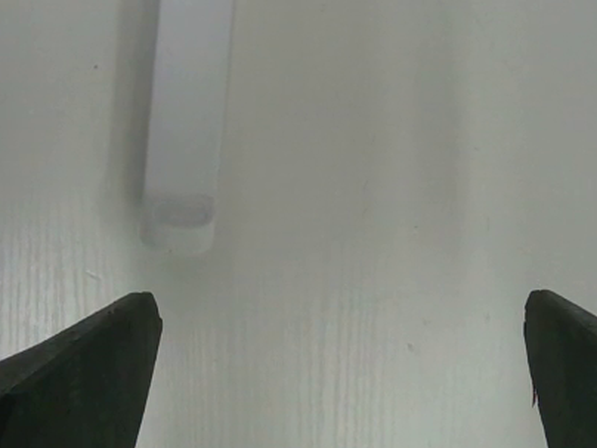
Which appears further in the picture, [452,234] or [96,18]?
[452,234]

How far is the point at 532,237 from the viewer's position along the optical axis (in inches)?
12.52

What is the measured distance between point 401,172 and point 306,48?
2.85 inches

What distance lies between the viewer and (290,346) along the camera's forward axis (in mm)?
292

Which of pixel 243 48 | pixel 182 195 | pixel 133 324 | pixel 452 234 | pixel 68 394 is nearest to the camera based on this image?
pixel 68 394

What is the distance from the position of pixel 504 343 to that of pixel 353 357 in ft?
0.260

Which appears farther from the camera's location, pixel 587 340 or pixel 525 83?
pixel 525 83

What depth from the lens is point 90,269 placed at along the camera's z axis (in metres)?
0.274

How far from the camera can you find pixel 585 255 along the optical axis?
12.77 inches

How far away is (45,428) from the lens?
0.096 metres

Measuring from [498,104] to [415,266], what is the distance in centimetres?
9.2

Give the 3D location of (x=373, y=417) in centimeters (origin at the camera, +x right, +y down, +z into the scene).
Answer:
(3.6, 9.2, 30.0)

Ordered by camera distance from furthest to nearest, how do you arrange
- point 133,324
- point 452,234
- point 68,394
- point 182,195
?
point 452,234, point 182,195, point 133,324, point 68,394

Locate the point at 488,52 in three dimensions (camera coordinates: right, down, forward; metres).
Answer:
(0.095, -0.086, 0.313)

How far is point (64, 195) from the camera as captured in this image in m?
0.272

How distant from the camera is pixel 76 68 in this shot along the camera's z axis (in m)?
0.273

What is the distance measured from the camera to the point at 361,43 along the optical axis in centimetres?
29.9

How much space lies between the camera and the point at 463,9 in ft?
1.017

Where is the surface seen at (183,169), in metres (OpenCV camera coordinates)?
(-0.045, -0.022, 0.263)

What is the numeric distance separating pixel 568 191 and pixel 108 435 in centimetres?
27.3

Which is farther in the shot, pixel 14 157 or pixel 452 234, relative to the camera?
pixel 452 234

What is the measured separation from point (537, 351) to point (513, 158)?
198 mm

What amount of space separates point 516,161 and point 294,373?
5.97 inches
